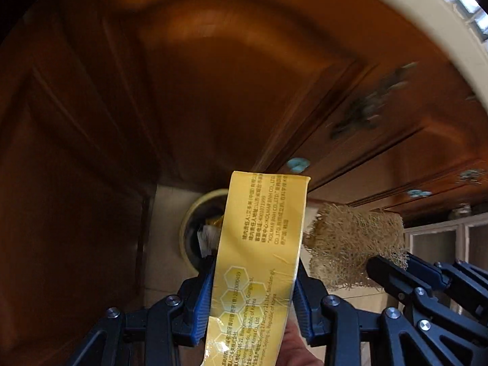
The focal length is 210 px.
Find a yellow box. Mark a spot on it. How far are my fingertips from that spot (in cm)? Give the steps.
Where the fingertips would meet: pixel (254, 260), depth ≈ 13.1 cm
Yellow box: pixel (262, 229), depth ≈ 10.3 cm
Ahead = object depth - fingertip depth = 10.3 - 13.1 = -2.8 cm
Right of the fingertips ≈ 0.4 cm
Down from the fingertips ≈ -2.3 cm
Straight-line distance = √(ahead² + right² + down²) = √((-2.8)² + 0.4² + (-2.3)²) = 3.6 cm
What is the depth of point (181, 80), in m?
0.177
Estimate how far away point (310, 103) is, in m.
0.202
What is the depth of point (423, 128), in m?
0.193
